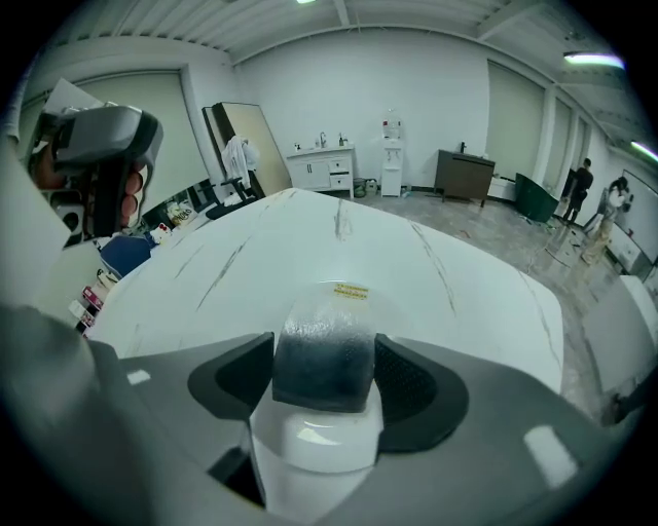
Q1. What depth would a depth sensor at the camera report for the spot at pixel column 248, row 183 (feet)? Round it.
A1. 5 feet.

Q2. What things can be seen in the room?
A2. There is a marble-patterned table, a sink cabinet, a water dispenser, a brown cabinet, a large bin, some people and a hand holding a gripper device.

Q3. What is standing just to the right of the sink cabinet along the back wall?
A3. A tall water dispenser stands to the right of the sink cabinet.

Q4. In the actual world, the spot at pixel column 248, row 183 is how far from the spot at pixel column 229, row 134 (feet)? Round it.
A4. 3 feet.

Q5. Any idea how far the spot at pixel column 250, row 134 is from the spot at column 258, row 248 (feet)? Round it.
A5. 9 feet.

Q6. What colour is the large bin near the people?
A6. The large bin is dark green.

